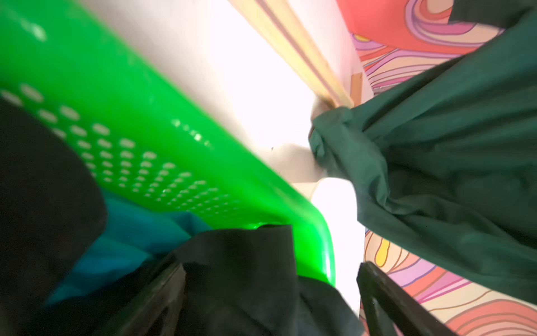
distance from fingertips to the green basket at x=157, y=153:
2.9 inches
